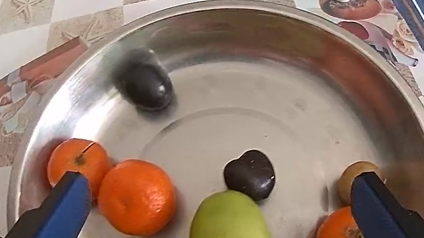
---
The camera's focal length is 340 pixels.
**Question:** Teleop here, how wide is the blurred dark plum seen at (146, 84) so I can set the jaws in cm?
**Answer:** I'd say 3.4cm.

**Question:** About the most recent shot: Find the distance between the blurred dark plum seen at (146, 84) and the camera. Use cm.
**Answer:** Estimated at 19.7cm.

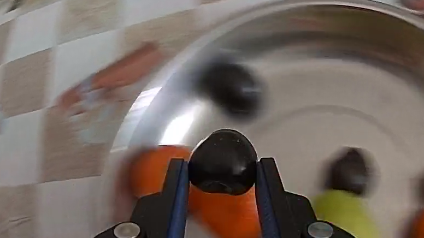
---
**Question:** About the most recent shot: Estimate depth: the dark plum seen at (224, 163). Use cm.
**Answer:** Close to 11.5cm.

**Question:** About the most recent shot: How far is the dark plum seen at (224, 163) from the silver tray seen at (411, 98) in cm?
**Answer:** Close to 13.6cm.

